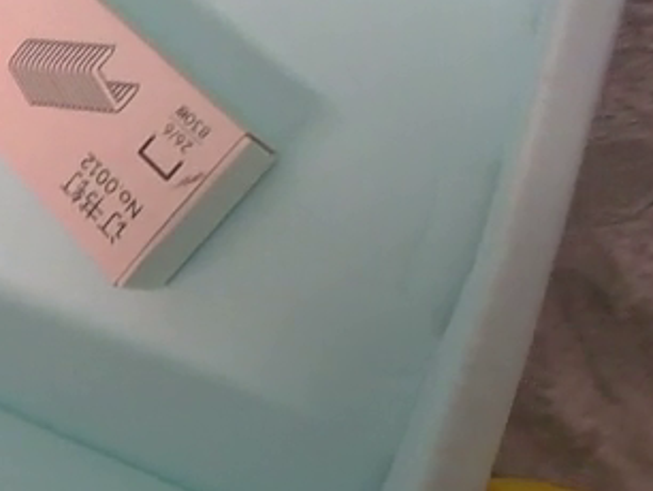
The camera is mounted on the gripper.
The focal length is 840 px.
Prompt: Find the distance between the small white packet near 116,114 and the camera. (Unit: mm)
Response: 123 mm

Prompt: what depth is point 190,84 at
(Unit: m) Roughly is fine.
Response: 0.12 m

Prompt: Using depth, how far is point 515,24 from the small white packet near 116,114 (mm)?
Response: 62 mm

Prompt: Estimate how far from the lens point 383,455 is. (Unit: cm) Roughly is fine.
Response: 13 cm

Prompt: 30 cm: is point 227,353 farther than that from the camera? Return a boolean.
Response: false

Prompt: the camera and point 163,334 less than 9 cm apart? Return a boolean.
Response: false

